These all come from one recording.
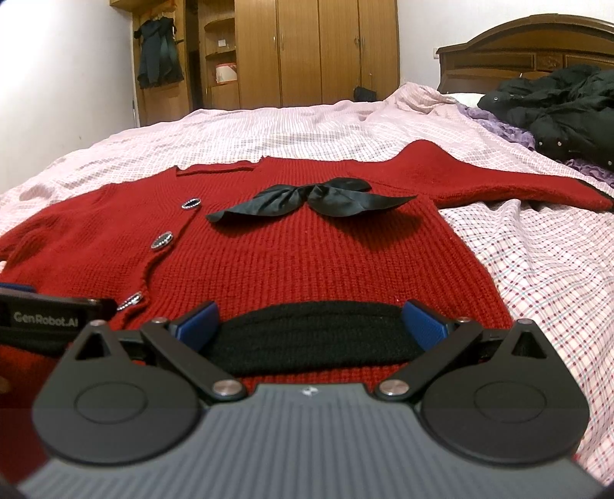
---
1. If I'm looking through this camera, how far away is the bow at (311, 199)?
~244 mm
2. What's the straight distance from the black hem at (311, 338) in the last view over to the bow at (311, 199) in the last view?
~148 mm
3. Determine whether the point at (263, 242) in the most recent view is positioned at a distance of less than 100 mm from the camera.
no
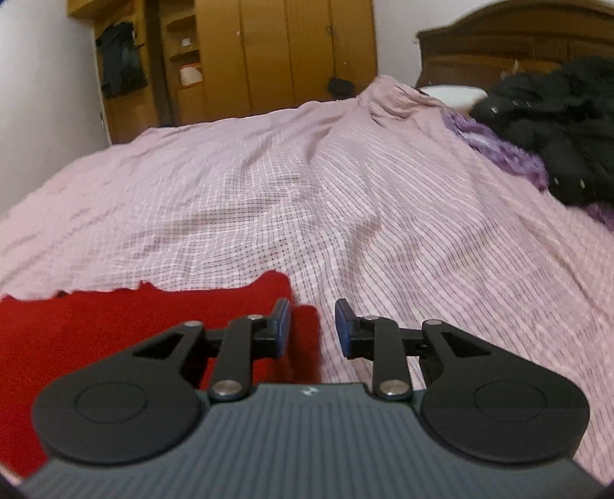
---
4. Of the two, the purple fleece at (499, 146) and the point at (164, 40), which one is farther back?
the point at (164, 40)
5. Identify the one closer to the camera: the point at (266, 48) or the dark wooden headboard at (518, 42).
the dark wooden headboard at (518, 42)
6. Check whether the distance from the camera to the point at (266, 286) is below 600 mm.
yes
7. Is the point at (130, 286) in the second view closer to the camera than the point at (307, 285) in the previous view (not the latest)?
no
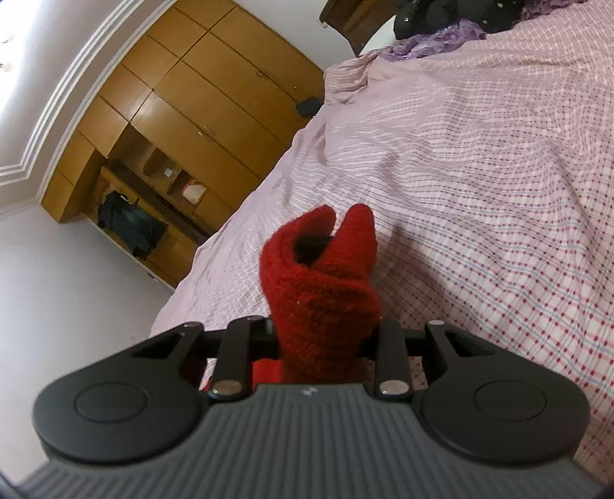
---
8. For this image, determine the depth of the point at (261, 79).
~2395 mm
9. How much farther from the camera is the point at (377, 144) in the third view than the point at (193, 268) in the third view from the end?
272 mm
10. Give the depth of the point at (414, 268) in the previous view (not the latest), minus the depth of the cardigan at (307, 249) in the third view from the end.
82 mm
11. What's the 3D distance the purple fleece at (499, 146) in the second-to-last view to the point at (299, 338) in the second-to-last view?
~555 mm
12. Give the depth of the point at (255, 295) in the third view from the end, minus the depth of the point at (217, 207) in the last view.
-2650 mm
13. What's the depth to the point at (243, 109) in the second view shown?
~2360 mm
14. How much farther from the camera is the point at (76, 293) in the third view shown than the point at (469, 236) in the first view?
1839 mm
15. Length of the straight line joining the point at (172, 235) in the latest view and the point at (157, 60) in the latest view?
~1942 mm
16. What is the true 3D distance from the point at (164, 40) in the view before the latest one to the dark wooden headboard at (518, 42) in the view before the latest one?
~3219 mm
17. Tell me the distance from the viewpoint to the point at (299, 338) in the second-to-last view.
~186 mm
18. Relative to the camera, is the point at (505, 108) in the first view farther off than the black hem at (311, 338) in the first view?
yes
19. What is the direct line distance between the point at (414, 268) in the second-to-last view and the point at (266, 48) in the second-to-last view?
~2558 mm
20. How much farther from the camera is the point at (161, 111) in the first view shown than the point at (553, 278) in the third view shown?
2687 mm
